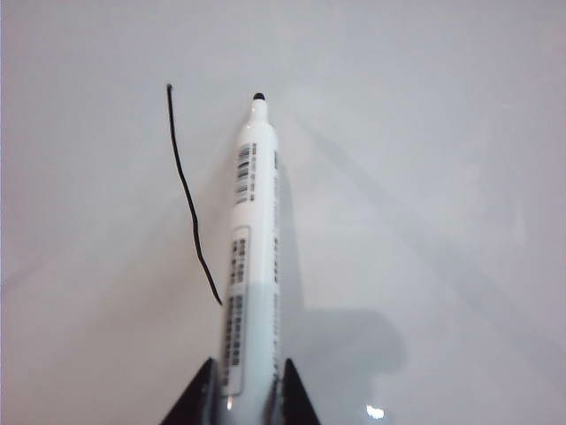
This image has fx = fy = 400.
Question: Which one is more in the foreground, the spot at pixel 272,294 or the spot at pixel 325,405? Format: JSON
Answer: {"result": "spot at pixel 272,294"}

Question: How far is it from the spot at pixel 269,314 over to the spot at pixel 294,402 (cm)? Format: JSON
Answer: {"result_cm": 2.5}

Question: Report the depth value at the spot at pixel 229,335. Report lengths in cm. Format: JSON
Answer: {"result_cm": 9.8}

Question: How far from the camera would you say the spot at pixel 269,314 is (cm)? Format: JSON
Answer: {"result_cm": 10.3}

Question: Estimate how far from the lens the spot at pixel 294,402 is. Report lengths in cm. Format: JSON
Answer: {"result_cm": 8.2}

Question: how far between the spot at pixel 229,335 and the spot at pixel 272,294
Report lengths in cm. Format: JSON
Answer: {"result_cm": 1.6}

